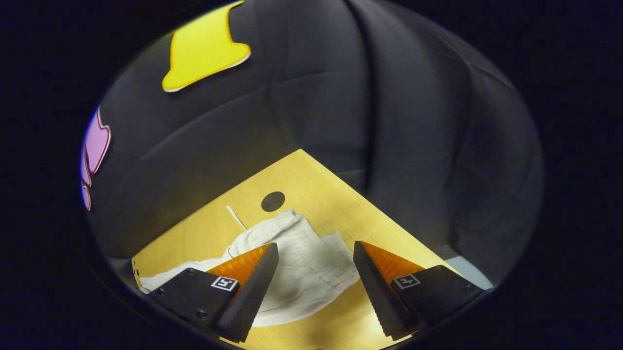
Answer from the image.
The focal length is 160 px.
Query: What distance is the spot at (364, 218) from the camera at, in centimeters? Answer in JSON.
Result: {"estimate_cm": 27.7}
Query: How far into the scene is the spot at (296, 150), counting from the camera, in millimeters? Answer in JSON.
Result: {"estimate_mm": 482}
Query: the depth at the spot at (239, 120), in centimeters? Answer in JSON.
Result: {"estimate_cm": 31.0}
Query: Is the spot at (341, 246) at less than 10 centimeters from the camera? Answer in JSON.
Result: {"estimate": false}
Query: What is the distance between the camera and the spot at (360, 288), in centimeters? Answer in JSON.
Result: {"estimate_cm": 16.8}
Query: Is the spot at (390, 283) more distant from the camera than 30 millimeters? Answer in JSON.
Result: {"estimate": true}
